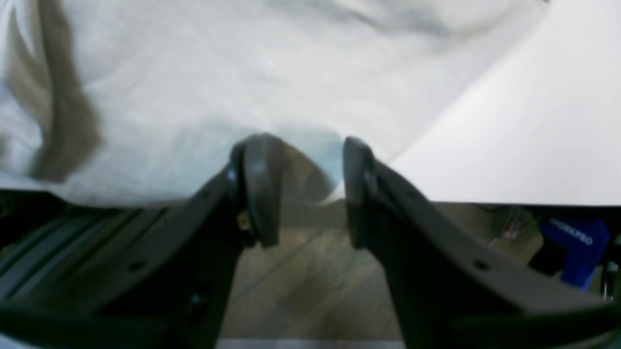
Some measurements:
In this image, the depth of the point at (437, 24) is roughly 10 cm.
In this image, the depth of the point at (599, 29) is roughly 10 cm.
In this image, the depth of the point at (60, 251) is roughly 23 cm.
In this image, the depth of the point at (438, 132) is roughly 11 cm.
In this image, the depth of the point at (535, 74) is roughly 11 cm.
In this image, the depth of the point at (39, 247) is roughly 23 cm.
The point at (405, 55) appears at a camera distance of 10 cm.
